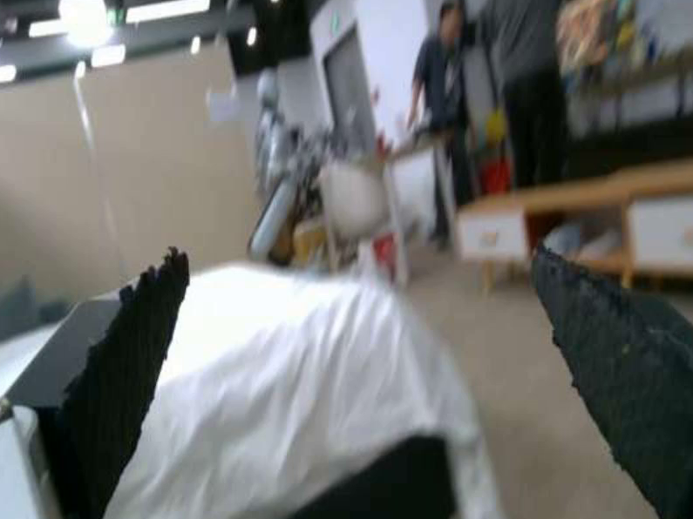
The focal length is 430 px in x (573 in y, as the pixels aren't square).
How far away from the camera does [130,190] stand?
13.199 feet

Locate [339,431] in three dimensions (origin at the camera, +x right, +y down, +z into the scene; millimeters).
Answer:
(-11, 205, 669)

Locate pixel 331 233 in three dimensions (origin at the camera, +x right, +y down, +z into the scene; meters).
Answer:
(-0.119, -0.151, 3.368)

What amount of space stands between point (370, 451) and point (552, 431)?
2.667 feet

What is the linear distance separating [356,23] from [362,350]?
15.765 feet

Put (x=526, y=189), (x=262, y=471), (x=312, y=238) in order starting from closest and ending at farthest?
1. (x=262, y=471)
2. (x=526, y=189)
3. (x=312, y=238)

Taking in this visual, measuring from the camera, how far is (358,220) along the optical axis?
3090mm

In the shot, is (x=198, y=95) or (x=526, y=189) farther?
(x=198, y=95)

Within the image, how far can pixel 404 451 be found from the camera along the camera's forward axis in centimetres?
73.3

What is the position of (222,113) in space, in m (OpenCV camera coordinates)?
(-1.275, -1.126, 4.342)

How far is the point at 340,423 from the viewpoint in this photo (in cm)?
67.0

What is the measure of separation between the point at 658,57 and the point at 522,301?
1.541m

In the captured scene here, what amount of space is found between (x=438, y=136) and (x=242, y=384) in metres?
2.808

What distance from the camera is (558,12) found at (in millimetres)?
2655

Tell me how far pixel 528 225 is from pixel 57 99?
4083mm

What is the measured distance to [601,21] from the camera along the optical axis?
2.985 meters

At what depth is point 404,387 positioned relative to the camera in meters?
0.710

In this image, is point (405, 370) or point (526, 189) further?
point (526, 189)

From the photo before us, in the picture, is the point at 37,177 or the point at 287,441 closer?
the point at 287,441

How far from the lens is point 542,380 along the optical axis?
1497 millimetres

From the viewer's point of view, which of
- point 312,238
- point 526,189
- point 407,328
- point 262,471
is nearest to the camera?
point 262,471

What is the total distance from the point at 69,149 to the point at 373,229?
2.904 metres

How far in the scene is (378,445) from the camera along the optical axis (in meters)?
0.690
